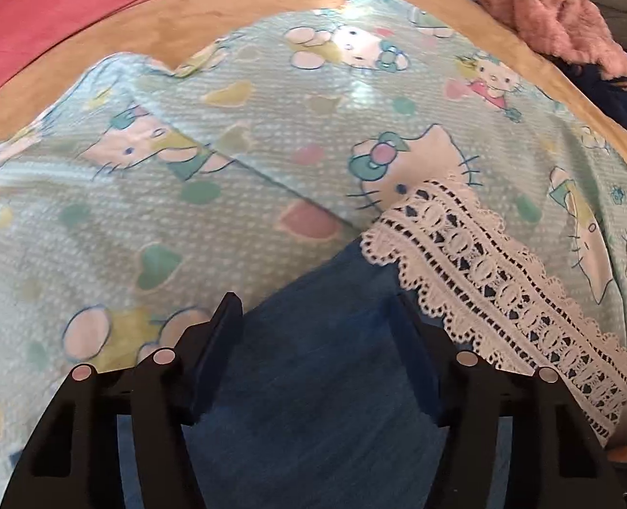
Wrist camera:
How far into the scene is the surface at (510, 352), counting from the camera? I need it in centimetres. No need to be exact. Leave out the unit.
12
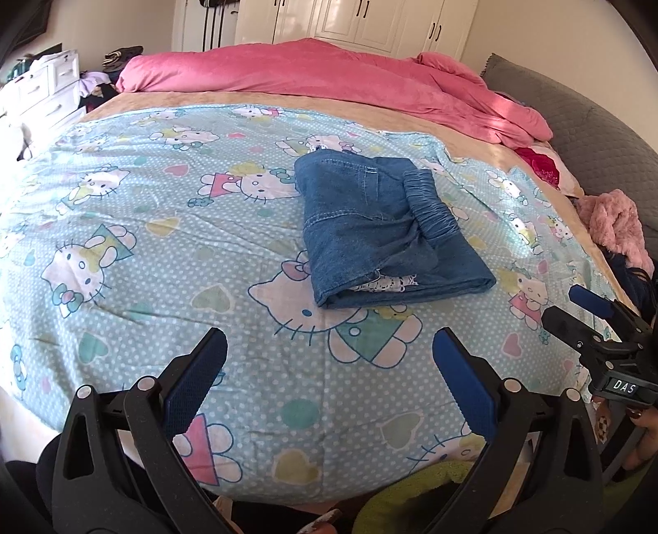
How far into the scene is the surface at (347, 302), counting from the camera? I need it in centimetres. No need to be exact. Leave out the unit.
19
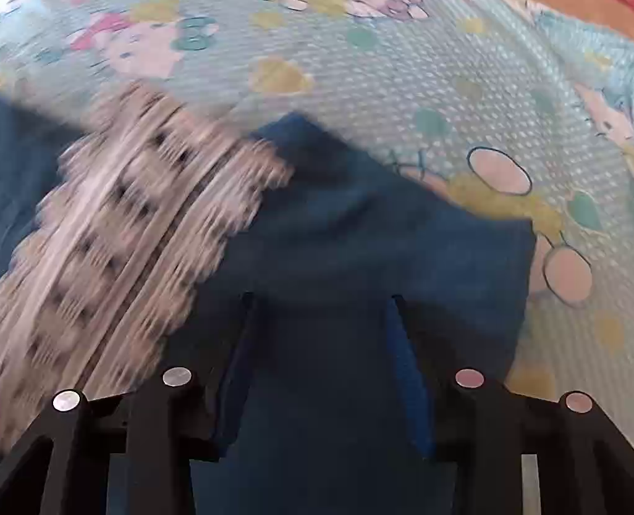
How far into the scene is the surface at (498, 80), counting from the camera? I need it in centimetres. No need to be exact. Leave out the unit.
19
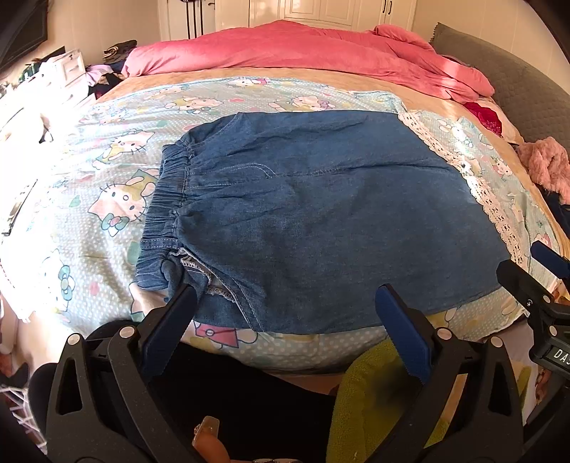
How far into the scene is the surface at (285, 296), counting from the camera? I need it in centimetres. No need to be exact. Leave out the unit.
16
